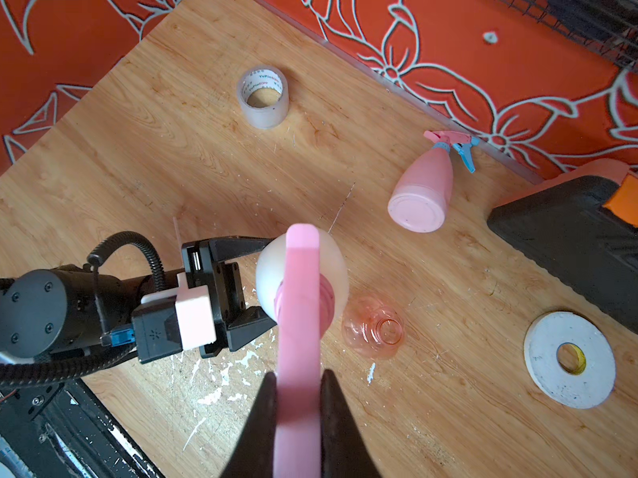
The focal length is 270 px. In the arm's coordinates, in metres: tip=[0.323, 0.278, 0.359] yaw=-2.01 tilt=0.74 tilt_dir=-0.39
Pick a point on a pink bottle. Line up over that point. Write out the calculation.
Pink bottle: at (418, 204)
Where the gripper would land: (309, 330)
Gap right in the image ≈ 0.159 m
Gap up in the image ≈ 0.167 m
Image right, in the arm's axes = (cos(yaw), sin(yaw)) = (cos(-2.01), sin(-2.01)) = (-0.425, -0.905)
Image up, in the arm's axes = (-sin(yaw), cos(yaw)) = (0.905, -0.425)
Move = gap right * image right + gap up * image up = 0.159 * (-0.425, -0.905) + 0.167 * (0.905, -0.425) = (0.084, -0.215) m
Target = tip + move = (0.323, 0.278) + (0.084, -0.215) = (0.407, 0.063) m
Distance to move = sqrt(0.084^2 + (-0.215)^2) = 0.231 m
Lined up to begin with (within 0.02 m)? 0.231 >= 0.02, so no
